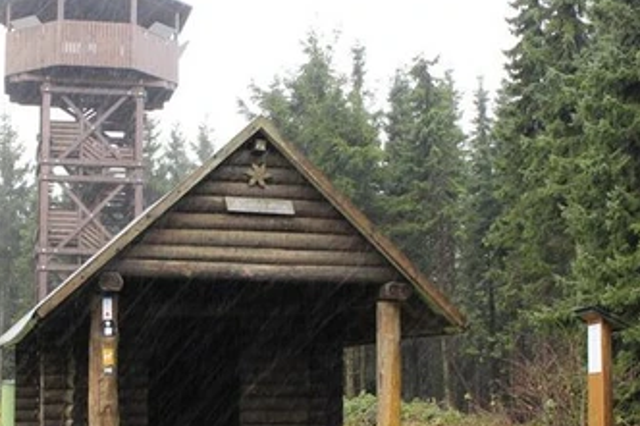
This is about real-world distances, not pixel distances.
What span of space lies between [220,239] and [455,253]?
33.4 metres

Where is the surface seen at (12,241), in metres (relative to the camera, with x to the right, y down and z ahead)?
(-16.93, 1.57, 56.26)

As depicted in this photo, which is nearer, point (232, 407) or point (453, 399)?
point (232, 407)

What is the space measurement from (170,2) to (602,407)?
2560 centimetres

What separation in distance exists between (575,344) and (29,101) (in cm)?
2034

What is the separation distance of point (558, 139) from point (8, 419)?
16.0m

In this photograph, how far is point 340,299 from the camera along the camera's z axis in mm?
16136

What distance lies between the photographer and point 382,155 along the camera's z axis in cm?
4036

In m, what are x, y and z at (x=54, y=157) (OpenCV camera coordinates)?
(-7.85, -1.66, 30.46)

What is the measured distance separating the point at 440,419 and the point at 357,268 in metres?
16.0

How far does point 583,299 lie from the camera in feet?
77.1

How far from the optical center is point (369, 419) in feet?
102

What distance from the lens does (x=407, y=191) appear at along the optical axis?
138 ft

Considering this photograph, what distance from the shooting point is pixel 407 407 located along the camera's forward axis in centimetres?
3191

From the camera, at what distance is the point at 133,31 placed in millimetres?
30731

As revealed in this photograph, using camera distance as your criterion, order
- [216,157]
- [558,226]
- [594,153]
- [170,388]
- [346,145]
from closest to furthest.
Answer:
1. [216,157]
2. [170,388]
3. [594,153]
4. [558,226]
5. [346,145]

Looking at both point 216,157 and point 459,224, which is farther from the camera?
point 459,224

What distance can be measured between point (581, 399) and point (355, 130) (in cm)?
2391

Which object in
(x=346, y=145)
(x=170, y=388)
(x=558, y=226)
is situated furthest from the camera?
(x=346, y=145)

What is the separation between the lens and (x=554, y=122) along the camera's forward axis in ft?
95.2

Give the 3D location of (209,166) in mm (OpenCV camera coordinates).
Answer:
(-1494, -621, 13960)

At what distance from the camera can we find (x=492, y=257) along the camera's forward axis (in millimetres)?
38983

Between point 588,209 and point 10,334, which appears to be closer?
point 10,334
